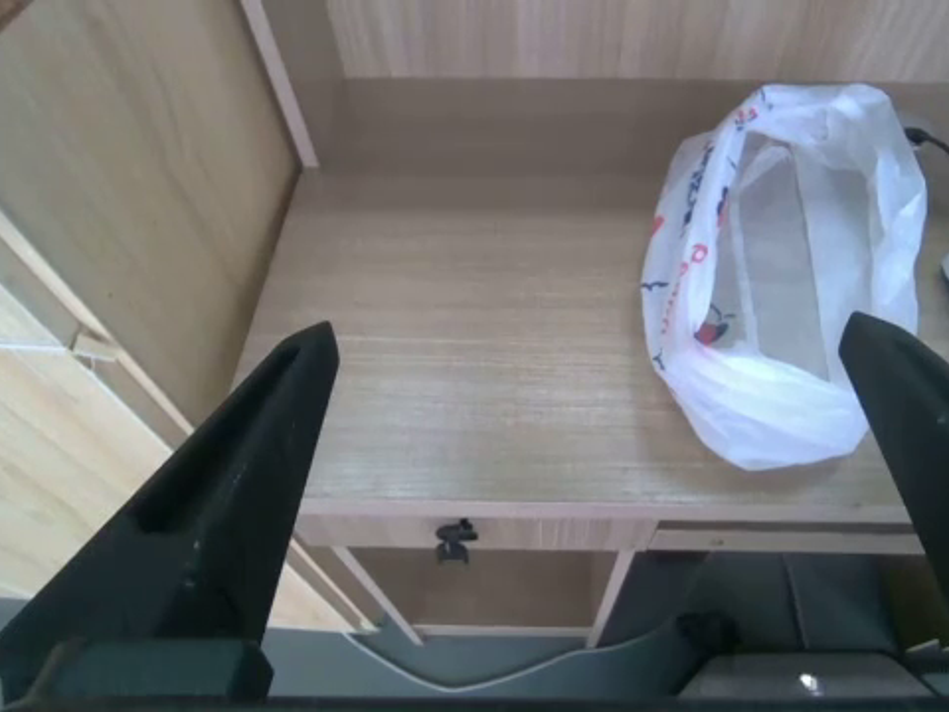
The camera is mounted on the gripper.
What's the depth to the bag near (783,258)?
~54.7 centimeters

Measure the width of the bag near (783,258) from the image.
~19.6 centimeters

